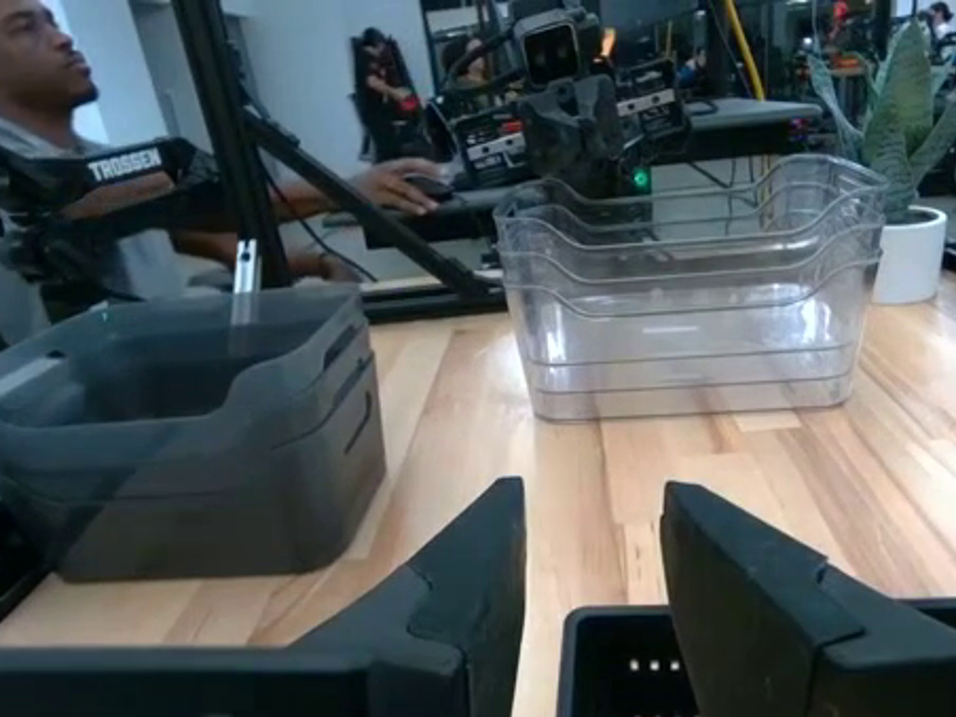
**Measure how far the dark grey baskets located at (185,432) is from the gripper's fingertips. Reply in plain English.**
The dark grey baskets located at (185,432) lie roughly 28.6 cm from the fingertips.

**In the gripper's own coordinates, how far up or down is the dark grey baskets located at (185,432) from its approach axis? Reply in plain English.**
In the gripper's own frame, the vertical correction needed to align with the dark grey baskets located at (185,432) is 8.3 cm down.

